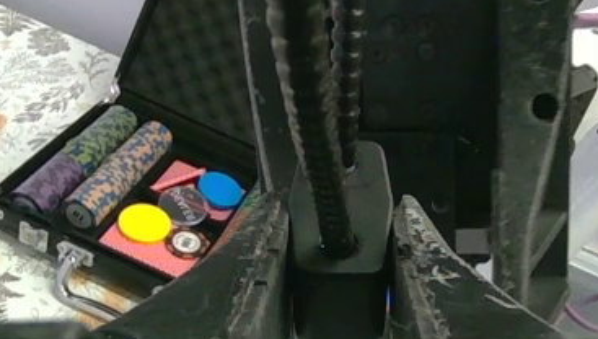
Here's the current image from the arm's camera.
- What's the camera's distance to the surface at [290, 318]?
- 0.126 meters
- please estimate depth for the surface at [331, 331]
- 0.130 meters
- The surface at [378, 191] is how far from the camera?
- 0.133 meters
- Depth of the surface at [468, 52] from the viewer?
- 0.202 meters
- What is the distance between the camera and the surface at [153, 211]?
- 0.717 meters
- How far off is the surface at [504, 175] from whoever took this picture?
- 0.176 meters
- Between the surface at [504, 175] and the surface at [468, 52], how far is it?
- 0.044 meters
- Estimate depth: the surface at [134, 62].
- 0.820 meters
